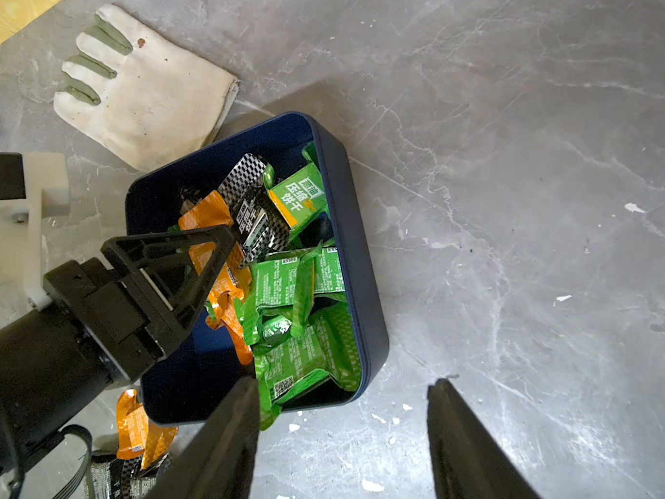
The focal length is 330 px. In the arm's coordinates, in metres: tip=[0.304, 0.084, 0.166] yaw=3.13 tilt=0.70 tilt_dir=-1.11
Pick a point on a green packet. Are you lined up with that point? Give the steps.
Green packet: at (319, 356)
Where the gripper would land if lowered vertically: (414, 313)
Offset right in the picture ≈ -0.057 m
Offset up in the picture ≈ -0.023 m
Picture right, in the arm's axes = (cos(yaw), sin(yaw)) = (cos(3.13), sin(3.13)) = (-1.000, 0.012)
Picture up, in the arm's axes = (-sin(yaw), cos(yaw)) = (-0.012, -1.000)
Move = offset right * picture right + offset up * picture up = -0.057 * (-1.000, 0.012) + (-0.023) * (-0.012, -1.000) = (0.057, 0.022) m
New position = tip + move = (0.304, 0.084) + (0.057, 0.022) = (0.361, 0.106) m
Length of the move = sqrt(0.057^2 + 0.022^2) = 0.061 m
Lined up (within 0.02 m)? 0.061 >= 0.02, so no
